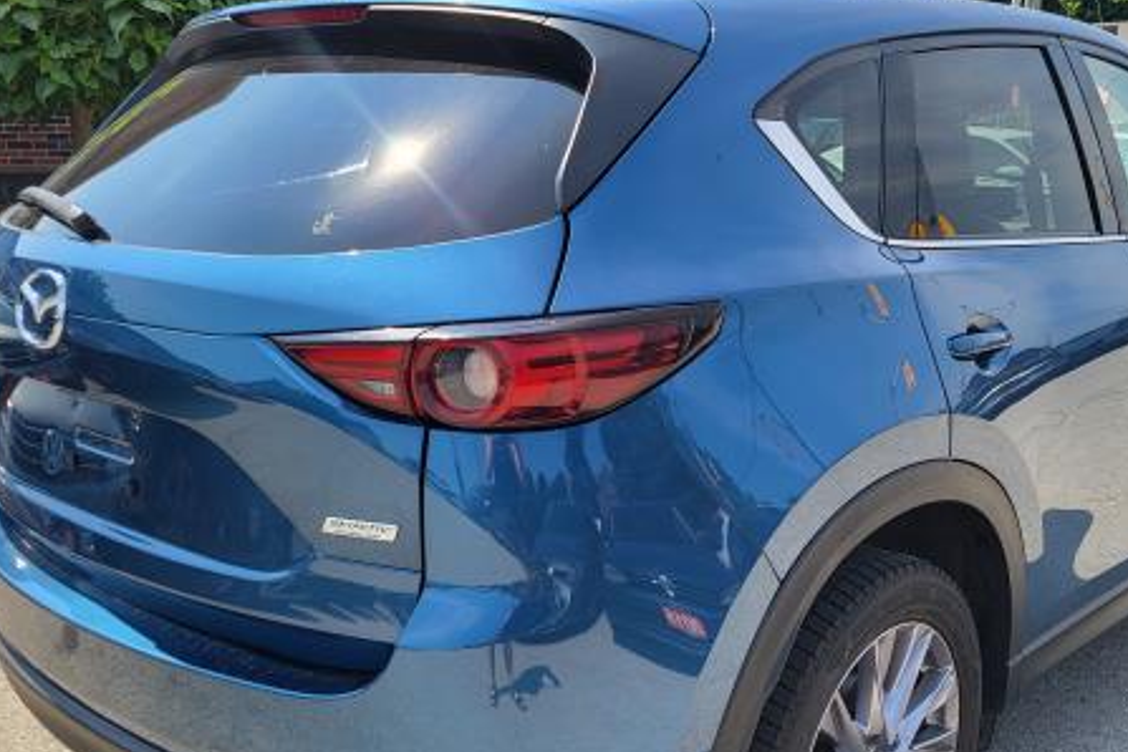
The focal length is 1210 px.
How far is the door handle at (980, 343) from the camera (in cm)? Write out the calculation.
Edge pixels: (952, 357), (1007, 326)
Actual size ≈ 10.2 cm
Apparent size = √((1007 - 952)² + (357 - 326)²) = 63 px
Distance from the camera = focal length · actual size / apparent size = 1210 · 10.2 / 63 = 195.9 cm
